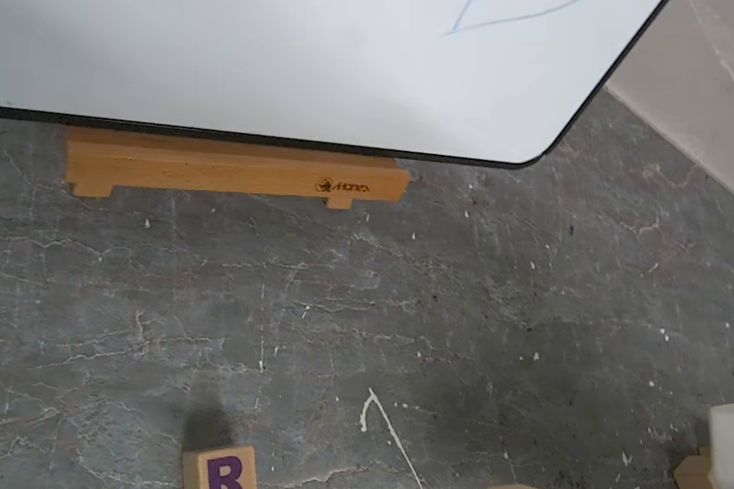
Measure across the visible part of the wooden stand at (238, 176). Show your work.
Physical span ≈ 18.8 cm
Opposite edges: (67, 161), (404, 191)
Span in the image = √((404 - 67)² + (191 - 161)²) = 338 px
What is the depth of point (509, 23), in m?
0.301
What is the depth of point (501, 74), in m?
0.326
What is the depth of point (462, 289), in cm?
41.5
